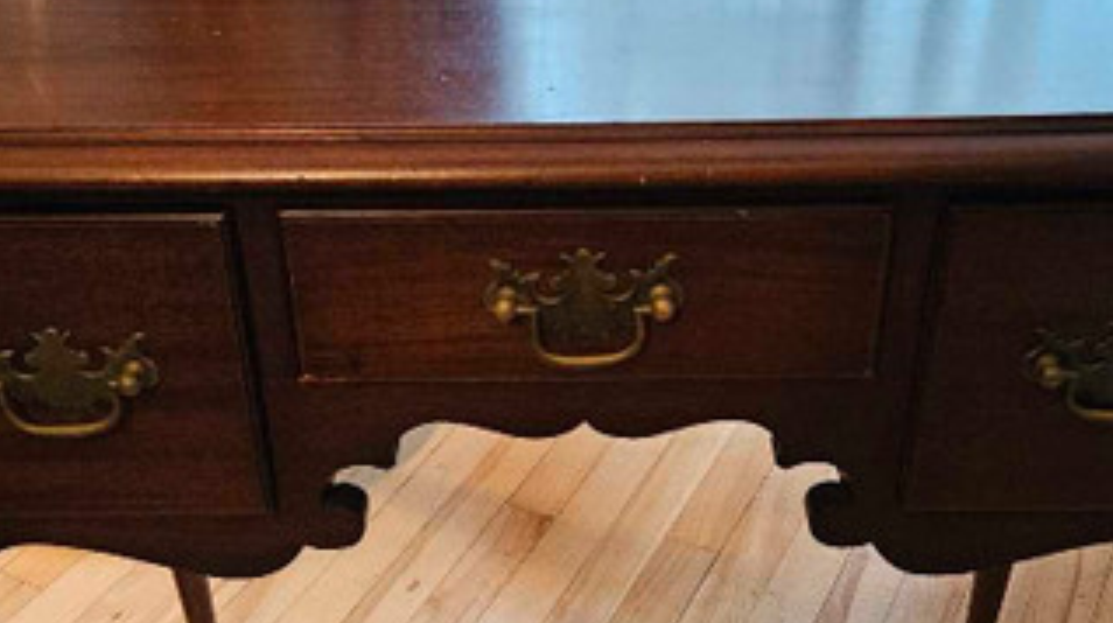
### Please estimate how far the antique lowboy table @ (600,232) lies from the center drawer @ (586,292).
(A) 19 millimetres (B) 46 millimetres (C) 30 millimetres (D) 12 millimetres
(C) 30 millimetres

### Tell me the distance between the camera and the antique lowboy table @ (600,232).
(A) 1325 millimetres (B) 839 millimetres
(B) 839 millimetres

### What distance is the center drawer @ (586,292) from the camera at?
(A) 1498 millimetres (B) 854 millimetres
(B) 854 millimetres

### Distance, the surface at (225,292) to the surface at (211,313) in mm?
13 millimetres.

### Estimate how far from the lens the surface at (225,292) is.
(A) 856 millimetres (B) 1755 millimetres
(A) 856 millimetres

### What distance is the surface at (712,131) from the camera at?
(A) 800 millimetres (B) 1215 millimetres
(A) 800 millimetres

